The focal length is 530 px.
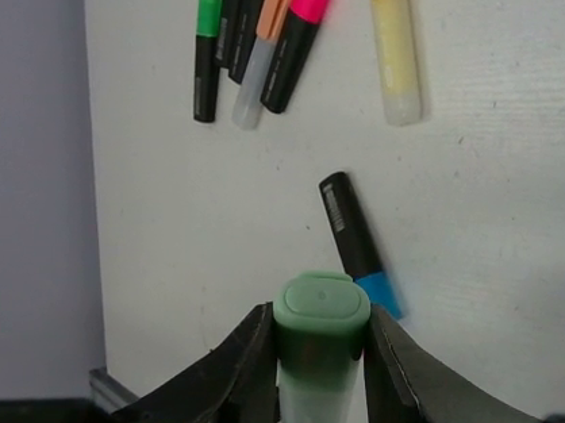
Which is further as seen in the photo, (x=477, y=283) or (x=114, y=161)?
(x=114, y=161)

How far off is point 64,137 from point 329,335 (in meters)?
0.68

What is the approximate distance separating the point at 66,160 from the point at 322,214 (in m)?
0.47

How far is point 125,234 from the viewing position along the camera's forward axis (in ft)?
2.14

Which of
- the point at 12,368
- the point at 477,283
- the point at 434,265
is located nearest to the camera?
the point at 477,283

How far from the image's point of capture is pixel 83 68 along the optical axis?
73.0cm

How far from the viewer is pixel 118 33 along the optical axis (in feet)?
2.04

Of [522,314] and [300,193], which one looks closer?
[522,314]

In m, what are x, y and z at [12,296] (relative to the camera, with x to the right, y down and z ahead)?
(-0.342, 0.109, 0.698)

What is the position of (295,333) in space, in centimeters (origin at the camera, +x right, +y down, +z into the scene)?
(0.3, 3.0, 12.8)

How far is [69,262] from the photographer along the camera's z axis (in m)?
0.74

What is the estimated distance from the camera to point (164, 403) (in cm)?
8.1

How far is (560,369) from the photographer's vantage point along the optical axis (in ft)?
0.83

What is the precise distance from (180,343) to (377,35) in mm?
388

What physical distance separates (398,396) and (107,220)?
0.66 meters

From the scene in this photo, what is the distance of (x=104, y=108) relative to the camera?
668 mm

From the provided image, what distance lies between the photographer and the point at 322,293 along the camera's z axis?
0.13m

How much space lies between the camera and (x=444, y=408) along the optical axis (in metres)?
0.07

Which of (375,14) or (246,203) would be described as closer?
(375,14)

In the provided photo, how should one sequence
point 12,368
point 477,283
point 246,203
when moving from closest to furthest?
point 477,283
point 246,203
point 12,368

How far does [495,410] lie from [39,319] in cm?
74.7

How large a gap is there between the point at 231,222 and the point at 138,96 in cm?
21.3

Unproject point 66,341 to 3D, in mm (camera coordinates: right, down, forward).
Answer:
(-295, 179, 747)
